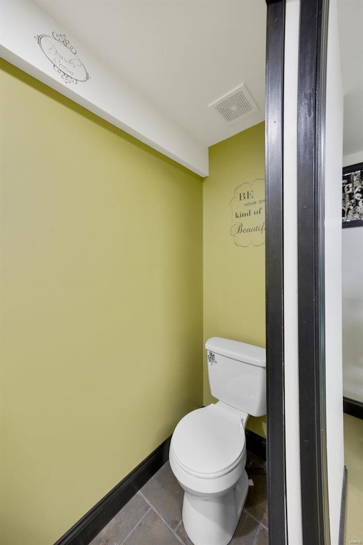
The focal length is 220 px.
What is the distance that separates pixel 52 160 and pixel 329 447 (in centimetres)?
145

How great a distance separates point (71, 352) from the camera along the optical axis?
1.01 meters

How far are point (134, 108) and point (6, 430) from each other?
1.58 metres

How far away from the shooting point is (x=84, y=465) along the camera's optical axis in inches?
41.5

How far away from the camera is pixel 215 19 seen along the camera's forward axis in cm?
85

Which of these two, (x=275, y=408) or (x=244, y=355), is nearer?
(x=275, y=408)

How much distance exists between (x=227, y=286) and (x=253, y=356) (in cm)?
53

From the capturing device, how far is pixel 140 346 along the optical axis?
51.4 inches

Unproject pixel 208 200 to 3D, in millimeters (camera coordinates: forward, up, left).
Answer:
(1739, 584, -217)

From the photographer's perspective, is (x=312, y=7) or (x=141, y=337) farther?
(x=141, y=337)

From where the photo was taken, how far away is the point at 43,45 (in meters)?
0.84

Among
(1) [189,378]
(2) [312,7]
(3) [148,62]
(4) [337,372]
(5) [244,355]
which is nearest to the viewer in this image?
(2) [312,7]

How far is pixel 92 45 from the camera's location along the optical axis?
96cm

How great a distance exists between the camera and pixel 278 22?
461 millimetres

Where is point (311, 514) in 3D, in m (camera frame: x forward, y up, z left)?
(0.45, -0.51, -0.27)

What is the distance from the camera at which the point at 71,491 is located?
101cm

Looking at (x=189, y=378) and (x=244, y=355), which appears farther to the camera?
(x=189, y=378)

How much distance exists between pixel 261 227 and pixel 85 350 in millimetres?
1287

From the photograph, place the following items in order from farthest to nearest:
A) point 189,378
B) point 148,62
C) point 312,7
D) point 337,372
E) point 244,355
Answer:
point 189,378
point 244,355
point 148,62
point 337,372
point 312,7

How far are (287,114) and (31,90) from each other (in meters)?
1.01

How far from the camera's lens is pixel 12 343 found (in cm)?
84

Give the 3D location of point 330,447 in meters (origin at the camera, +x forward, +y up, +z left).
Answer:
(0.66, -0.53, -0.45)

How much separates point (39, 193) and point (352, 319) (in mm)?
2359
